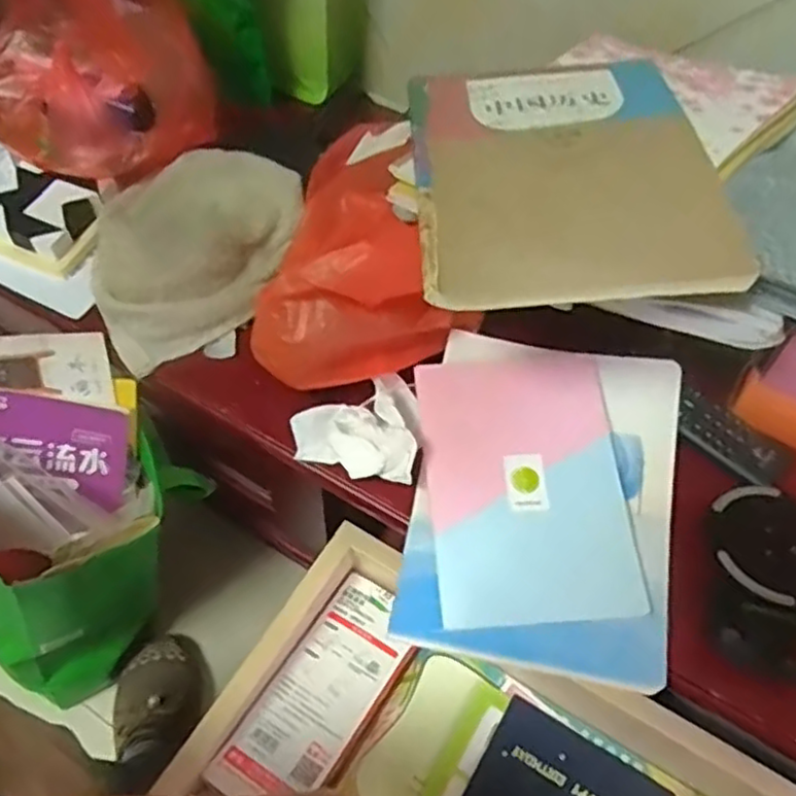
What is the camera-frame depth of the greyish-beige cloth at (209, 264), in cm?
63.2
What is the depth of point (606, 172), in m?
0.47
